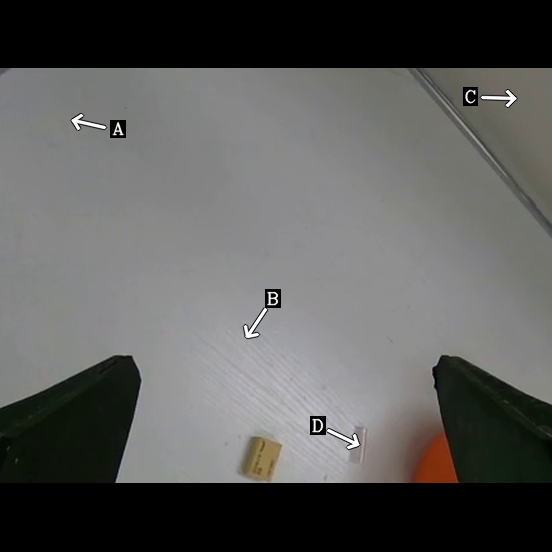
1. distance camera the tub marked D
It's 451 mm away.
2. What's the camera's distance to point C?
Estimated at 557 mm.
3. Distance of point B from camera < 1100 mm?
Yes.
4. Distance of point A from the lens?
Point A sits about 421 mm away.
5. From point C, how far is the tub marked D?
My estimate is 418 mm.
